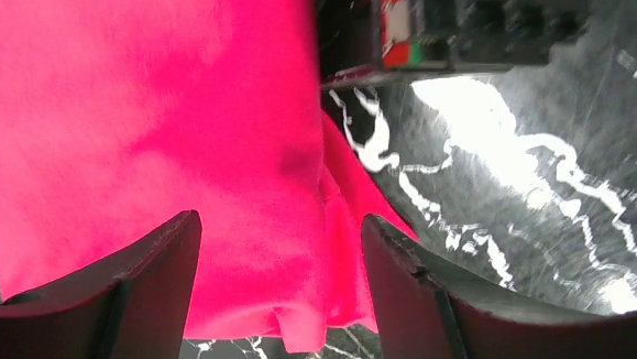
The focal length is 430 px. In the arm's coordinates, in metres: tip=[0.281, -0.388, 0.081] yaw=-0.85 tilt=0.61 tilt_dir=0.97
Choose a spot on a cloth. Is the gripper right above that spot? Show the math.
Cloth: pixel (124, 49)
Spot straight below the gripper: (296, 193)
Error right in the picture ≈ -0.073 m
Error up in the picture ≈ 0.058 m
Picture right, in the arm's axes = (cos(yaw), sin(yaw)) = (cos(-0.85), sin(-0.85)) = (0.660, -0.751)
Picture up, in the arm's axes = (-sin(yaw), cos(yaw)) = (0.751, 0.660)
Move = error right * picture right + error up * picture up = -0.073 * (0.660, -0.751) + 0.058 * (0.751, 0.660) = (-0.005, 0.093) m
New position = tip + move = (0.281, -0.388) + (-0.005, 0.093) = (0.276, -0.295) m
Length of the move = sqrt((-0.005)^2 + 0.093^2) = 0.093 m
Lined up (within 0.02 m)? 0.093 >= 0.02, so no
